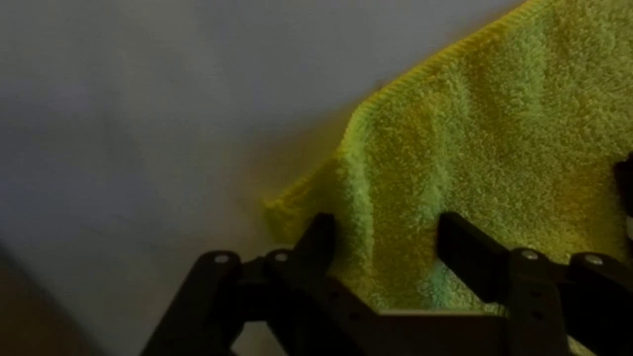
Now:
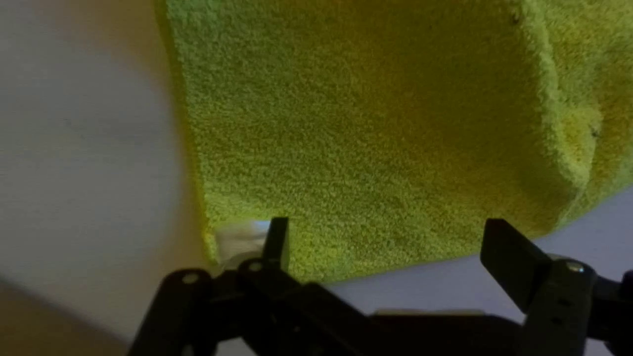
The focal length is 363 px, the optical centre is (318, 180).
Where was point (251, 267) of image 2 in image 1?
on the gripper
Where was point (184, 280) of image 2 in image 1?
on the gripper
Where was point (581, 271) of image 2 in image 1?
on the gripper
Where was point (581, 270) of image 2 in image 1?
on the gripper
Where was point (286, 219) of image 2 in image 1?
on the gripper
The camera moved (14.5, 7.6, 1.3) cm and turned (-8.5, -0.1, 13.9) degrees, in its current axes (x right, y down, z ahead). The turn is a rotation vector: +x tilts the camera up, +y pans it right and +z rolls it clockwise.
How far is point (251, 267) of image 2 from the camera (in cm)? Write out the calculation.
In image 1: it moves with the camera, so can't triangulate
Depth by eye ≈ 11.4 cm
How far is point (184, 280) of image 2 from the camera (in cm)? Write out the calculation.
In image 1: it moves with the camera, so can't triangulate
Depth by eye ≈ 10.5 cm
